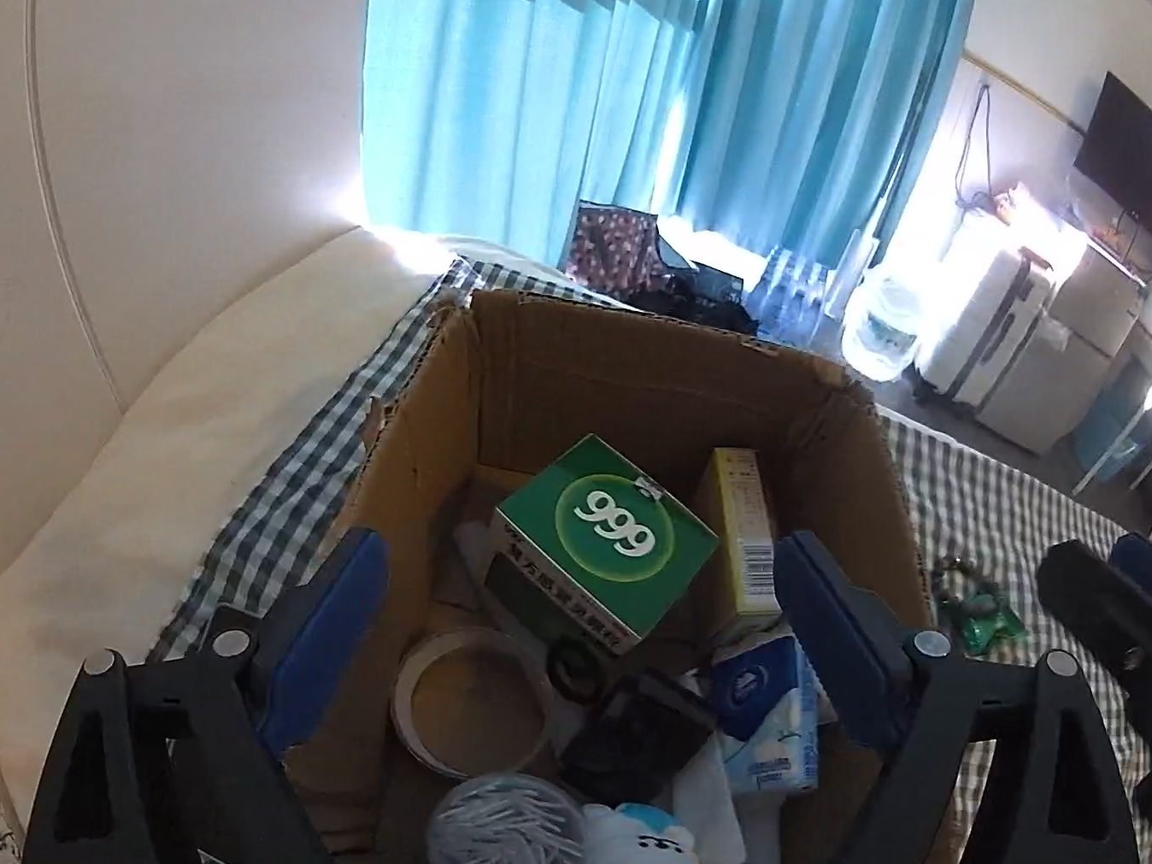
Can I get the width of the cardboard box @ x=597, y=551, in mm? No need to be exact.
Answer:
I'd say 88mm.
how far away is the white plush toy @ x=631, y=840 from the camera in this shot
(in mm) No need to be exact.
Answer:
Approximately 146mm.
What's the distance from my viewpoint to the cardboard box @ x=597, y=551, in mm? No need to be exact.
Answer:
Looks like 230mm.
